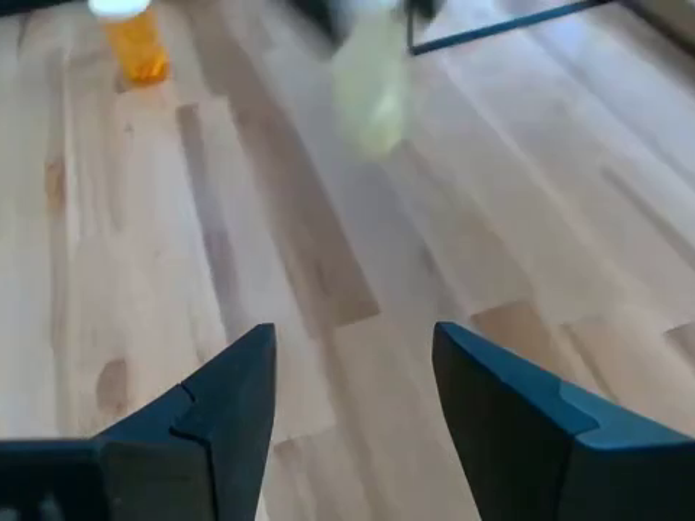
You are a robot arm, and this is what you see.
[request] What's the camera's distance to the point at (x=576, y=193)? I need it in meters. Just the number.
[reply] 0.315
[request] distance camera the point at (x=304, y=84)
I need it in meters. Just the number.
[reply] 0.382
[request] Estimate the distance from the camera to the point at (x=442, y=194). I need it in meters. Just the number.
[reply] 0.316
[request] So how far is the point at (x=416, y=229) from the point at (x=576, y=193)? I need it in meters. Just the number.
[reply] 0.110
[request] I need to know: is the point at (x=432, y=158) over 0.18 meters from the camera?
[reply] Yep.
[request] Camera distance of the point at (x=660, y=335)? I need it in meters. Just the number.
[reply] 0.261
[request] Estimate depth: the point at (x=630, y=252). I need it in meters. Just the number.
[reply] 0.290
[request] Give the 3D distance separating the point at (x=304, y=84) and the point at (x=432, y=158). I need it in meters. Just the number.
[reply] 0.128
